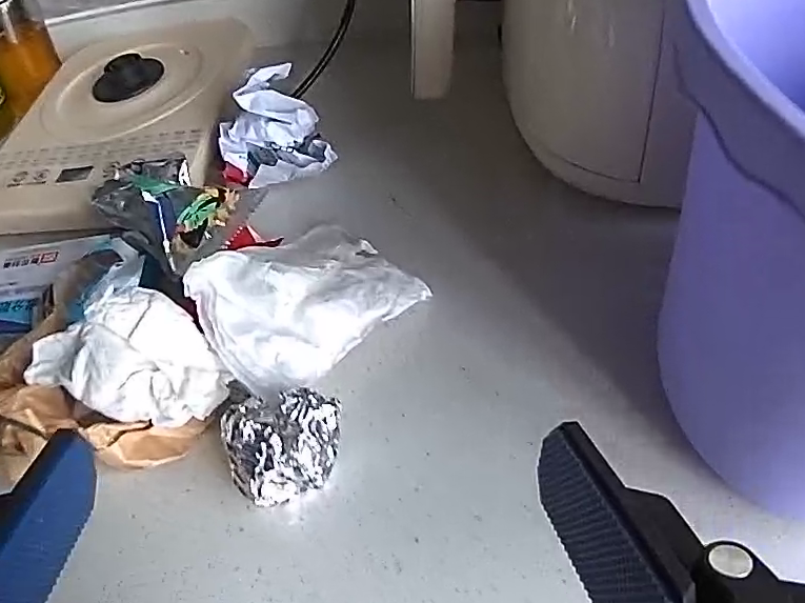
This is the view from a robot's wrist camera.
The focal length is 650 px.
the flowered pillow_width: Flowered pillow not visible.
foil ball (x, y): (x=283, y=443)
